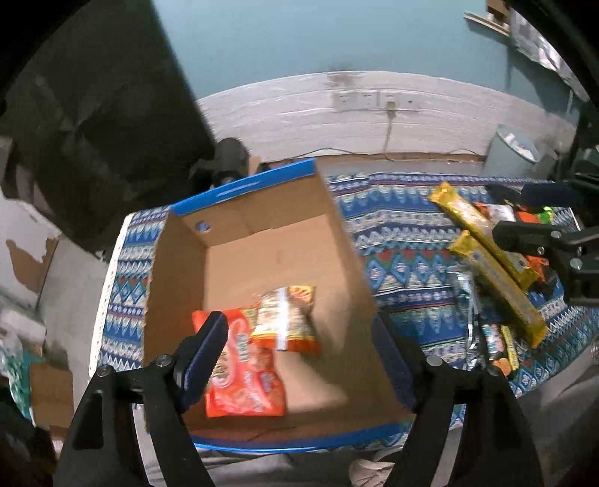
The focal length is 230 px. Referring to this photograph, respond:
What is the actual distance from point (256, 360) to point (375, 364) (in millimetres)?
140

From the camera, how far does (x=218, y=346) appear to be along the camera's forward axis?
0.09 meters

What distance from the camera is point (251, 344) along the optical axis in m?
0.25

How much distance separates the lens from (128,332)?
0.33 m

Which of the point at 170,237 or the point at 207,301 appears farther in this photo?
the point at 207,301

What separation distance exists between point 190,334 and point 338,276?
8.53 inches

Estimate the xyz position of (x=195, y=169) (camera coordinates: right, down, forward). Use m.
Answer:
(-0.365, -0.296, 0.723)

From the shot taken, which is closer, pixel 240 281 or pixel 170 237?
pixel 170 237

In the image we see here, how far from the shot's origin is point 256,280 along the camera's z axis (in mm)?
335

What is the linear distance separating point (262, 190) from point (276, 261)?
10.6 cm

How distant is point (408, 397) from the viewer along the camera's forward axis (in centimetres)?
6.1

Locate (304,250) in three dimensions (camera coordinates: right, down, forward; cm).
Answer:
(1.0, -0.4, 34.4)

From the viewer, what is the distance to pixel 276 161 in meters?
0.96

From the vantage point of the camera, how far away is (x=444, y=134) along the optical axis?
0.76m

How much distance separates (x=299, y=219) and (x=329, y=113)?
0.62 m

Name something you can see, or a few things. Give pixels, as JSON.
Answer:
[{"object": "cardboard box", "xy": [337, 232]}]

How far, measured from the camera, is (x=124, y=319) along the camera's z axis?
0.34m

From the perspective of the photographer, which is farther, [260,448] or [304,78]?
[304,78]
